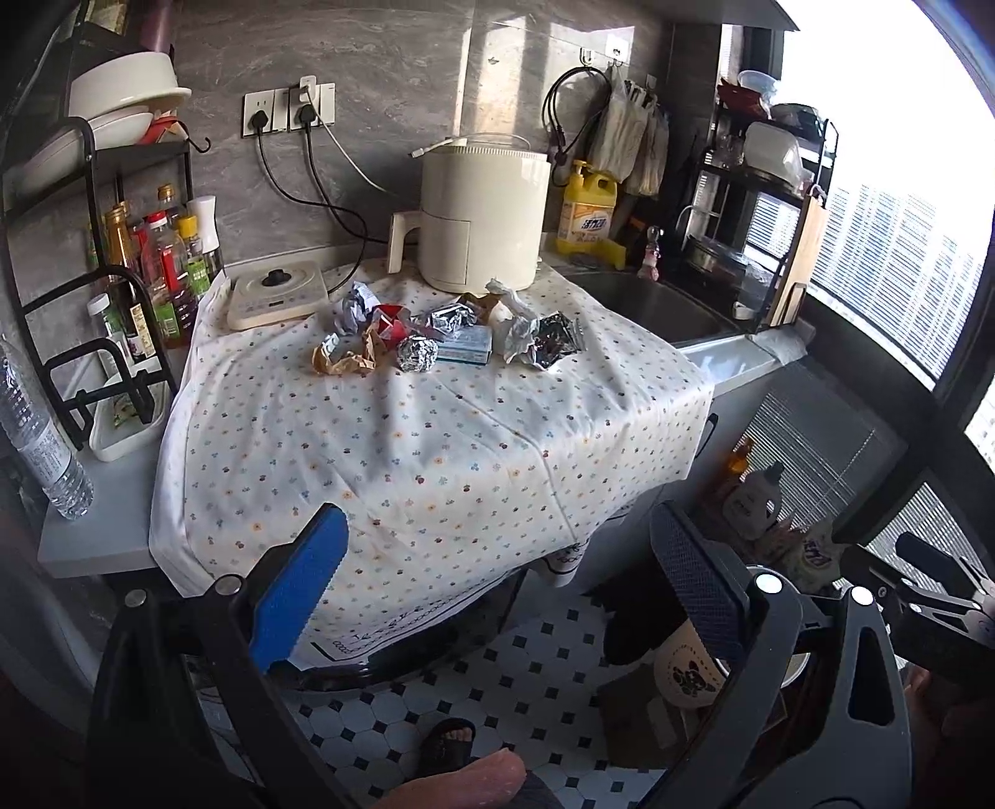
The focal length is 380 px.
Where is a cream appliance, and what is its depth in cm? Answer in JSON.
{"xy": [482, 211], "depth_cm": 54.9}
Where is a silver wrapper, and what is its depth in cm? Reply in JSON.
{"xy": [416, 352], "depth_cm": 43.3}
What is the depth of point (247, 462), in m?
0.316
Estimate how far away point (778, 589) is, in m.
0.061
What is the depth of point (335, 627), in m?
0.355
